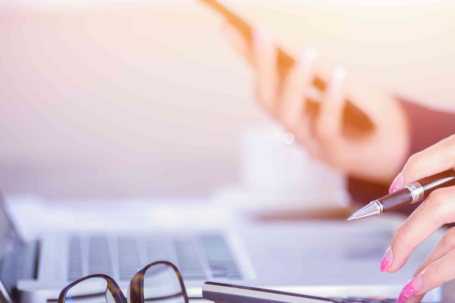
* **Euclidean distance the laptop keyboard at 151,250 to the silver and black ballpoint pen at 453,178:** 10 inches.
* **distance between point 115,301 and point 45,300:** 3 inches.
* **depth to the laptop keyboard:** 25 inches.
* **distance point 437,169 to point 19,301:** 11 inches.
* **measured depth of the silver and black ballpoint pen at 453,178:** 20 inches.
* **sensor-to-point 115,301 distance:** 19 inches.
